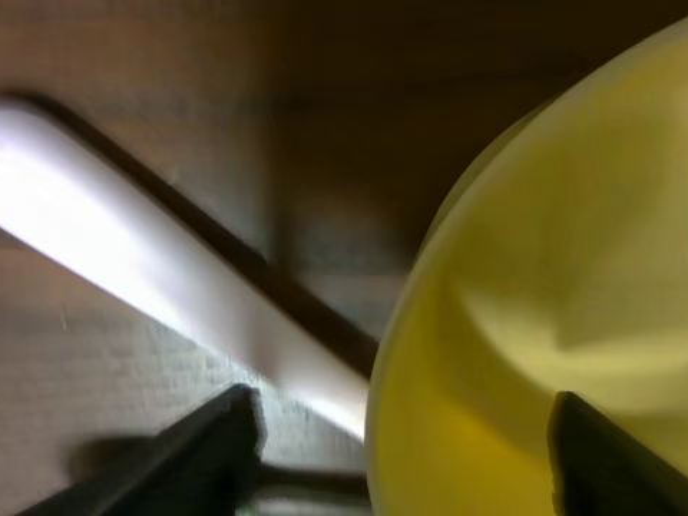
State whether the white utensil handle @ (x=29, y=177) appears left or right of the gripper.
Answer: left
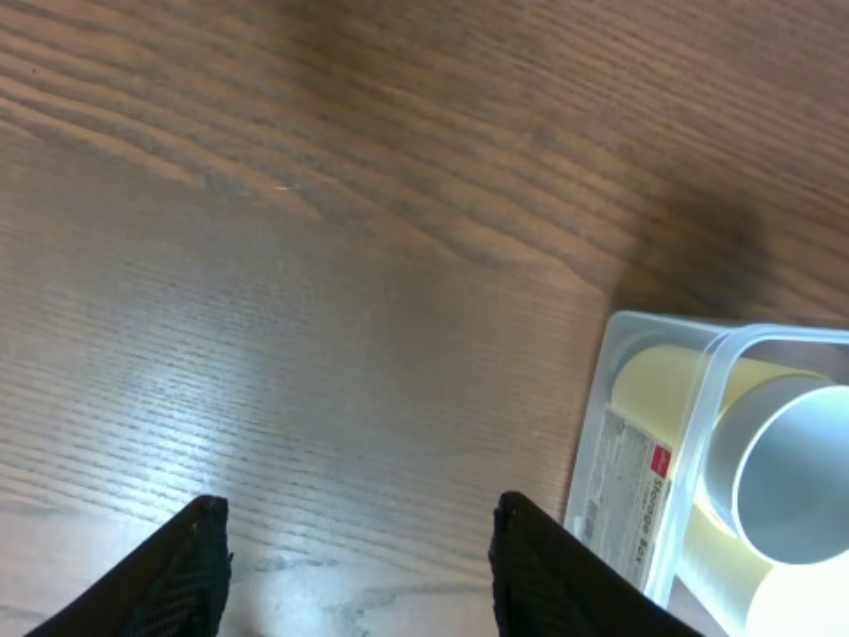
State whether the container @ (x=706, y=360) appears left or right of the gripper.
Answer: right
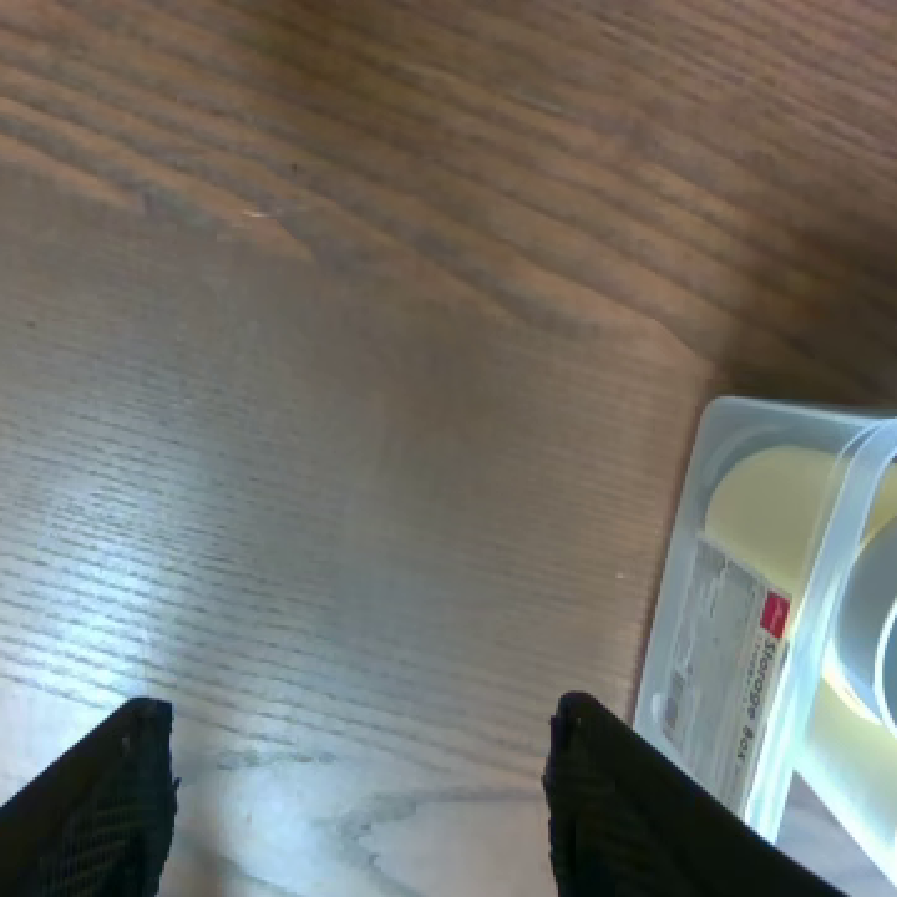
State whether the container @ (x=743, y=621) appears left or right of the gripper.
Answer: right
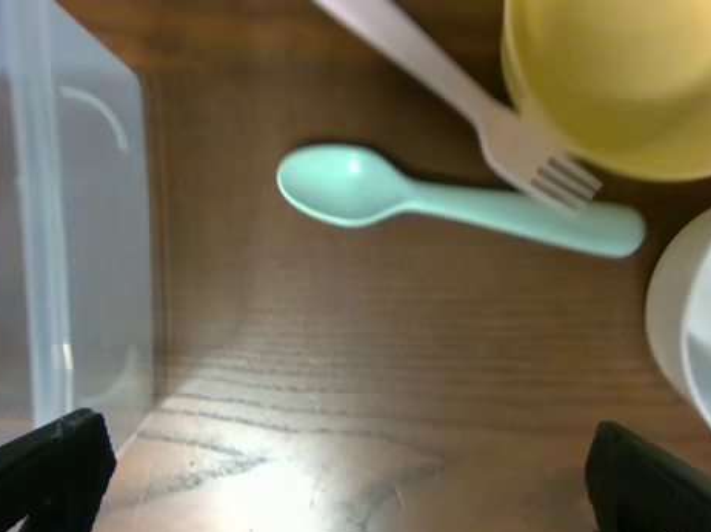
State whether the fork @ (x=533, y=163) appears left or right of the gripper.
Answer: right
